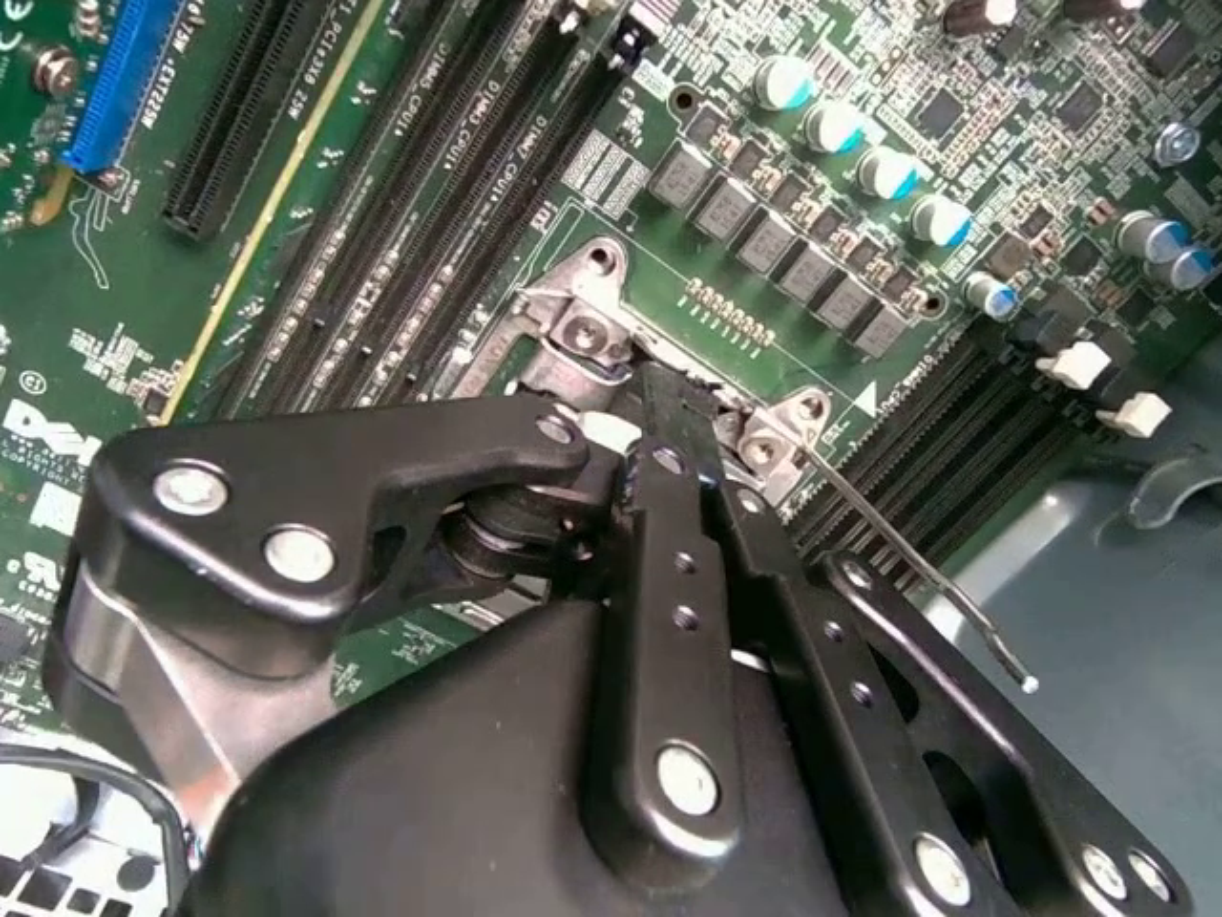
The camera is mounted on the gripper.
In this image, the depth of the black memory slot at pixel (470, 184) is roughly 5 inches.
